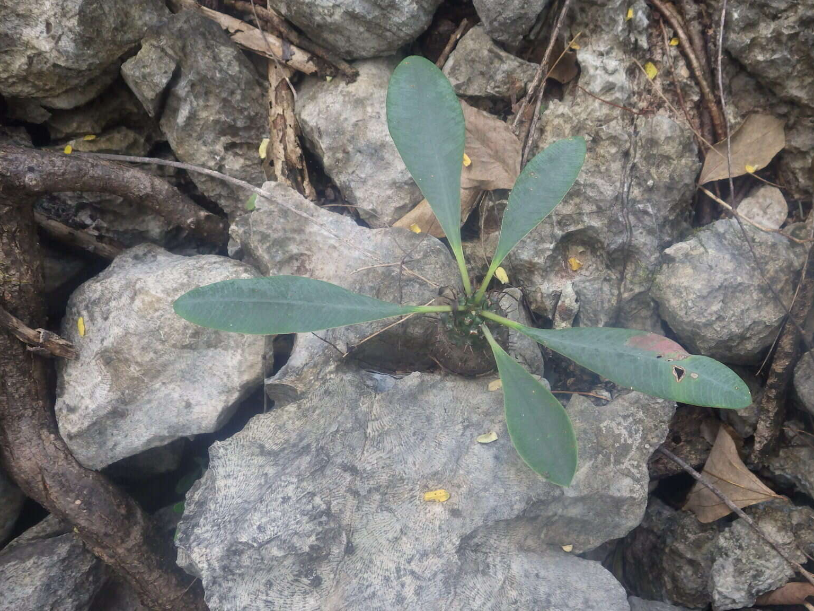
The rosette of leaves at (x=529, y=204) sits 12.8 in from the camera.
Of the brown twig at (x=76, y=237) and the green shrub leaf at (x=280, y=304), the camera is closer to the green shrub leaf.
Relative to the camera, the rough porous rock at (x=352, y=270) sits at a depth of 14.8 in.
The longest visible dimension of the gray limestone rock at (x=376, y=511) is 8.3 in.
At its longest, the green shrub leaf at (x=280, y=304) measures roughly 4.0 in.
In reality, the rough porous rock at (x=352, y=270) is 4.0 in wide.
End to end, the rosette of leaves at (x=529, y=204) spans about 9.4 in.
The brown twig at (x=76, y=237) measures 0.4 in across.
